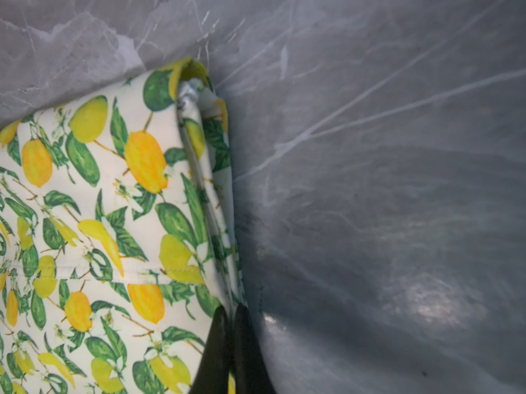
the lemon-print skirt less than 17 centimetres from the end effector fingertips
Answer:
Yep
